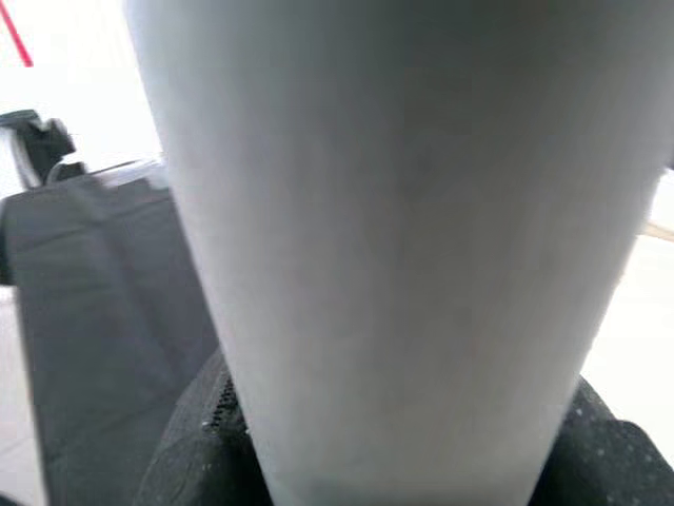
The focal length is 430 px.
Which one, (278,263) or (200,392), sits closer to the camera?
(278,263)

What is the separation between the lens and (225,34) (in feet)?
0.107

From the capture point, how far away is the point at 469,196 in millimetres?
37

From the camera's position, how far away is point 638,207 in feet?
0.141

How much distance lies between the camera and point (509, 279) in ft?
0.137

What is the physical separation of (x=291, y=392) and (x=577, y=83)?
44 mm

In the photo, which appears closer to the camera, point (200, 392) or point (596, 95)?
point (596, 95)

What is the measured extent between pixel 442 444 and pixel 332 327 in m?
0.023

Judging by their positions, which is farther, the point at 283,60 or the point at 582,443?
the point at 582,443

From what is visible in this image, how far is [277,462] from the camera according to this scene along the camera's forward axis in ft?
0.188

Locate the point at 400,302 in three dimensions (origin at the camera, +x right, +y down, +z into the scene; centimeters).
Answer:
(0.6, 0.6, 4.2)

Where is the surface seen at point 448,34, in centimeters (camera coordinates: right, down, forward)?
(0.8, -1.5, 3.1)

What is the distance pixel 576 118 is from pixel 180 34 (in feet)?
0.109

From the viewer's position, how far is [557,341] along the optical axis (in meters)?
0.049

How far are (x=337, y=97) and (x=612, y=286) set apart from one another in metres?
0.039

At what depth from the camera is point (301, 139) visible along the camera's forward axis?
3.5 cm

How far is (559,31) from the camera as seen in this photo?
32 mm

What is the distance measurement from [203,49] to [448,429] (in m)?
0.049

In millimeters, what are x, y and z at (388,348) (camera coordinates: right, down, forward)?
(5, 11, 45)

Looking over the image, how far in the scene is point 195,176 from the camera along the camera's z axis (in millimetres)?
43
